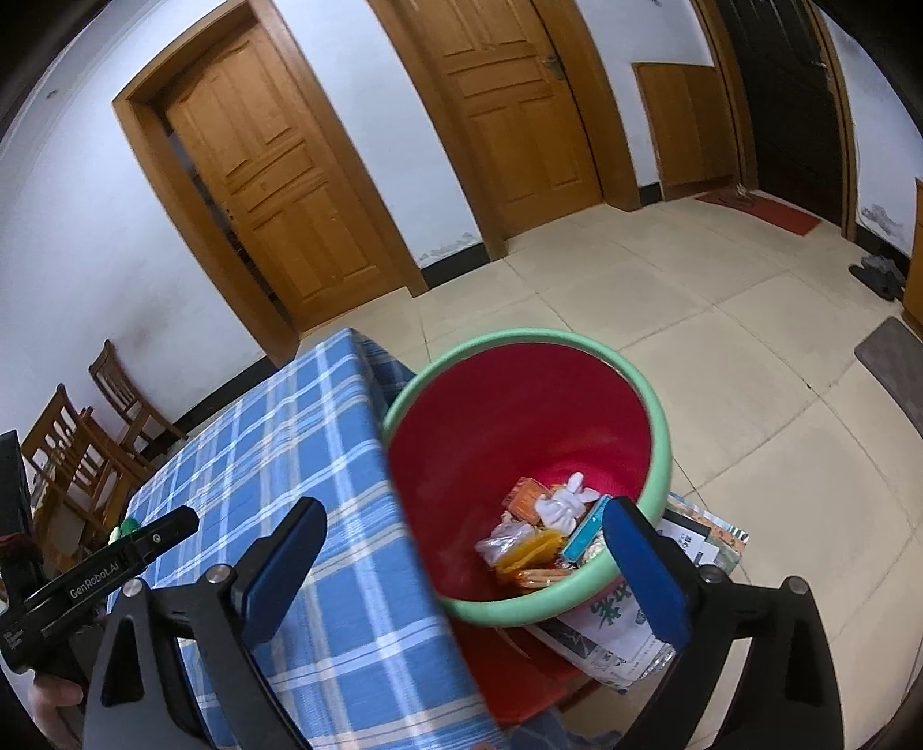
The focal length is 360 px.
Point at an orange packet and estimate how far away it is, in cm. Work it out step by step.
Position in the image: (525, 497)
Endpoints: (519, 520), (534, 480)
Span in the image = √((534 − 519)² + (520 − 480)²) = 43 px
Real span ≈ 5.4 cm
Distance from the camera = focal length × real span ÷ span in the image = 360 × 5.4 ÷ 43 = 45.2 cm
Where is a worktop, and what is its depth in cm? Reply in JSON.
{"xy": [277, 462], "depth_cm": 30.5}
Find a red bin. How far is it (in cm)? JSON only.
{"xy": [520, 416], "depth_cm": 39.4}
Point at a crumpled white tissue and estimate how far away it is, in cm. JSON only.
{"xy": [563, 502], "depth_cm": 39.9}
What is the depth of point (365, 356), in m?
0.446
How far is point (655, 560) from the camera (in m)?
0.074
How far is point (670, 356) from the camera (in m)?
0.908
